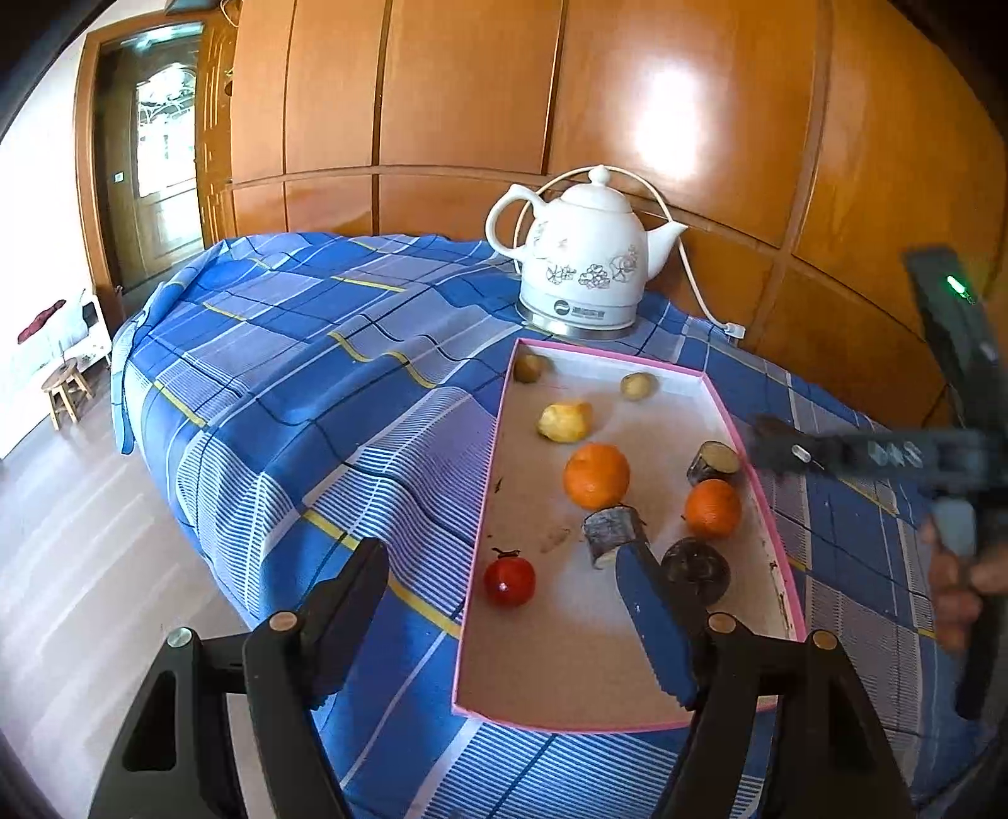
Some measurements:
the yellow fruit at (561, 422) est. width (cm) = 3.9
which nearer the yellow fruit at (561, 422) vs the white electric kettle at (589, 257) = yellow fruit
